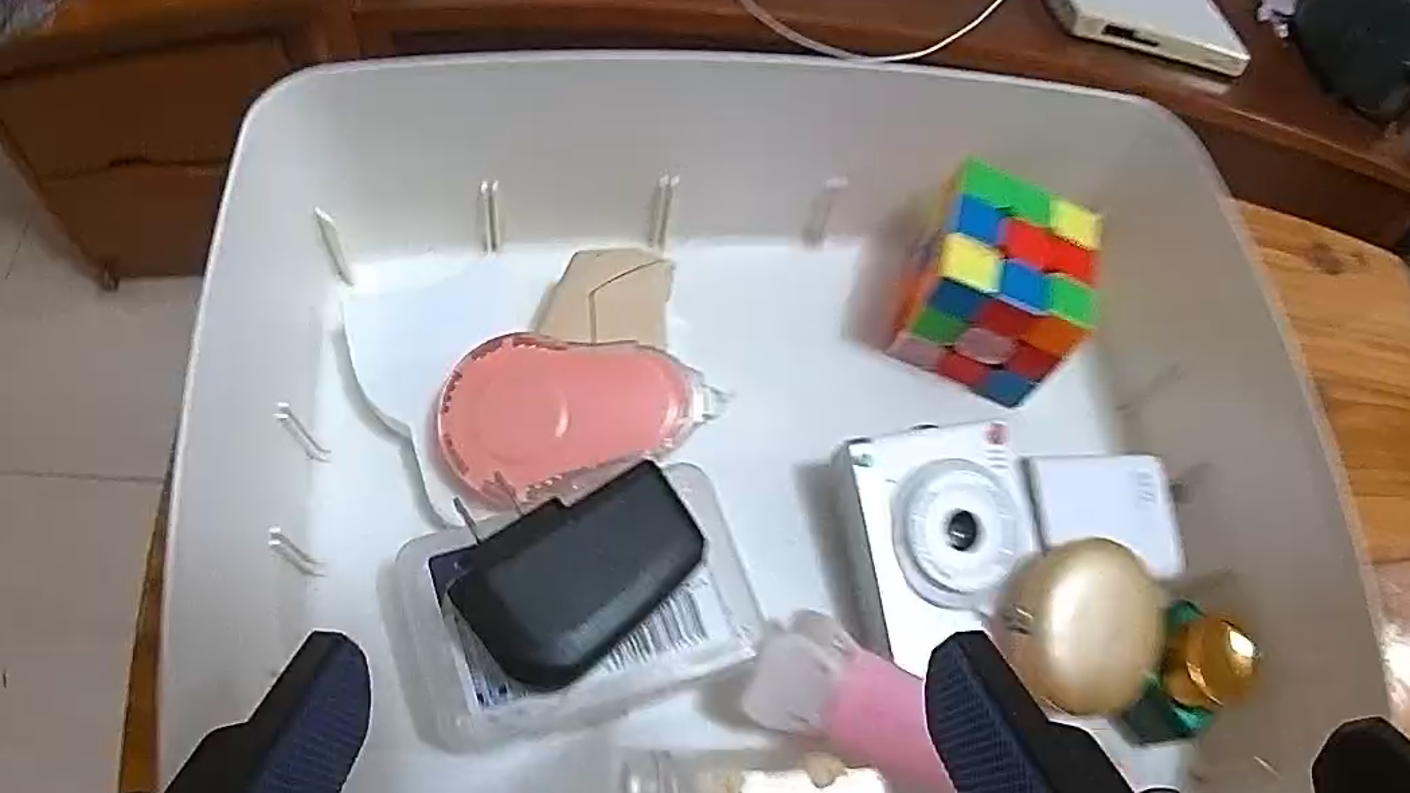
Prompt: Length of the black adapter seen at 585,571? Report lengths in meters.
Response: ~0.058 meters

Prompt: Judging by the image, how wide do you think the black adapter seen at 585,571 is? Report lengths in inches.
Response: ~1.4 inches

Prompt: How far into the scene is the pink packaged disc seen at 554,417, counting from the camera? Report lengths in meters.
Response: ~0.222 meters

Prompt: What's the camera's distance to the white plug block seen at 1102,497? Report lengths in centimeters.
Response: ~23.7 centimeters

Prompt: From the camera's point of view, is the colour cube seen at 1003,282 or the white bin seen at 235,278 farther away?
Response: the colour cube

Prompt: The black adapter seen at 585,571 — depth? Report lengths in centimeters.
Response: ~18.7 centimeters

